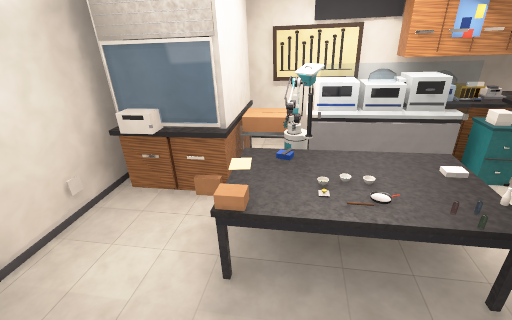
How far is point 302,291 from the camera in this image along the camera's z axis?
2.270m

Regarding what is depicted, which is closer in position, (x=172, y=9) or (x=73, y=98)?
(x=172, y=9)

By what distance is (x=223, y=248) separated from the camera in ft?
7.413

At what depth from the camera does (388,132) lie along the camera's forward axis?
12.600 feet

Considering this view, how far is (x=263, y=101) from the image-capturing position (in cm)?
541.2

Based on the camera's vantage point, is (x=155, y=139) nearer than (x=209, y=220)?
No

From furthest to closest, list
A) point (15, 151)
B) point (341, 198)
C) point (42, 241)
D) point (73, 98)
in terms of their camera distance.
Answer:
1. point (73, 98)
2. point (42, 241)
3. point (15, 151)
4. point (341, 198)

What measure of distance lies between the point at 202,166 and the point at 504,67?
5.212 meters

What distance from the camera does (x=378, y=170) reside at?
8.454ft

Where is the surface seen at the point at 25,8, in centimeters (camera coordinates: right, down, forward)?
(-231.1, -151.9, 268.0)

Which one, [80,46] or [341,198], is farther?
[80,46]

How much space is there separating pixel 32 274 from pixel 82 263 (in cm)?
42.8

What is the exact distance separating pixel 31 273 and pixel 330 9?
532.6 cm

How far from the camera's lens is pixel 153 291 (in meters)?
2.327

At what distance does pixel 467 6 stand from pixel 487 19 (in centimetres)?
34.4

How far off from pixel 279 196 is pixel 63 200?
2682 mm

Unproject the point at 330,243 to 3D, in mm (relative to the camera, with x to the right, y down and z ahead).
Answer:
(773, 866, 2773)

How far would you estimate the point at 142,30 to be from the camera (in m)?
3.052

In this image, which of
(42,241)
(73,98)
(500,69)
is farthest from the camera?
(500,69)

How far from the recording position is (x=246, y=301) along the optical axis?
7.234 ft

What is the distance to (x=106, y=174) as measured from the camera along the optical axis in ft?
12.727

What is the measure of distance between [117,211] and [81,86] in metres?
1.651

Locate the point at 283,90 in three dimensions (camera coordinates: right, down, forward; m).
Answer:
(0.540, -1.365, 5.251)
